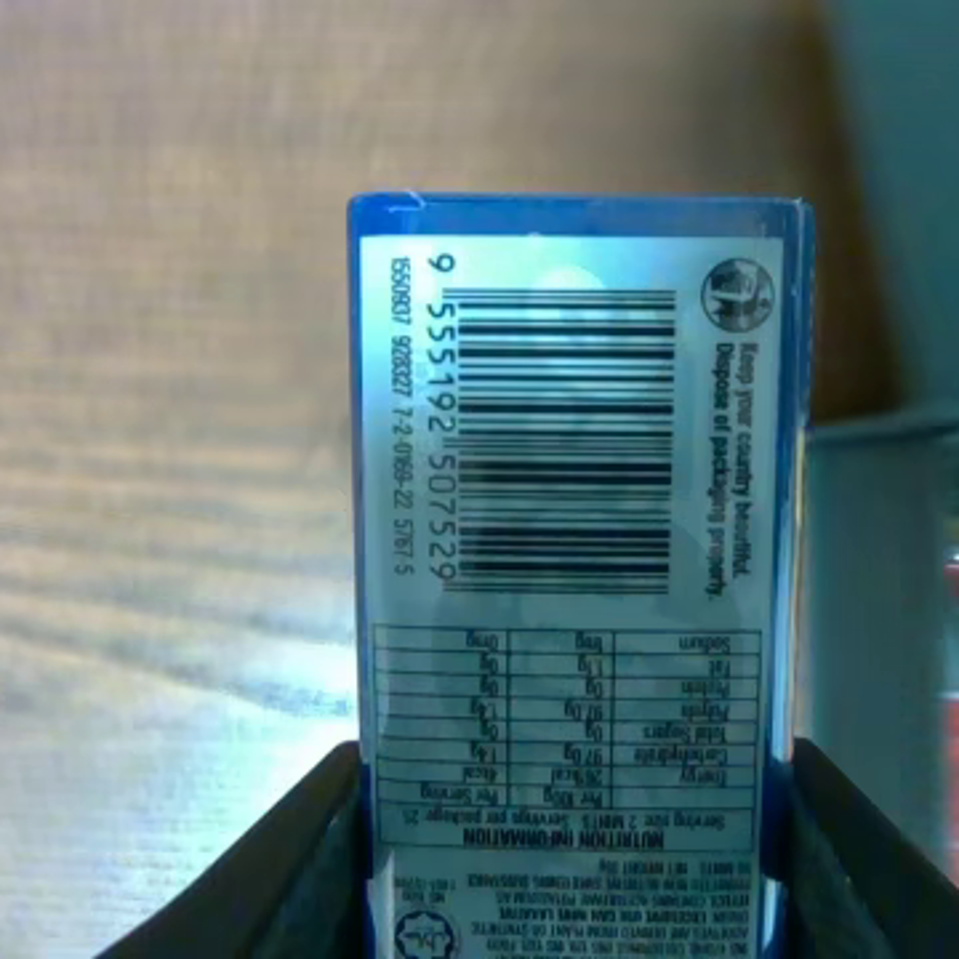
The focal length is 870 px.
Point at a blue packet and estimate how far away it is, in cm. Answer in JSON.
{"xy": [579, 323], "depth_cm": 7.4}
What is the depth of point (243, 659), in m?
0.221
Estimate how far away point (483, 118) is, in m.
0.214
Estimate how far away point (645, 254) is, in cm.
7.3
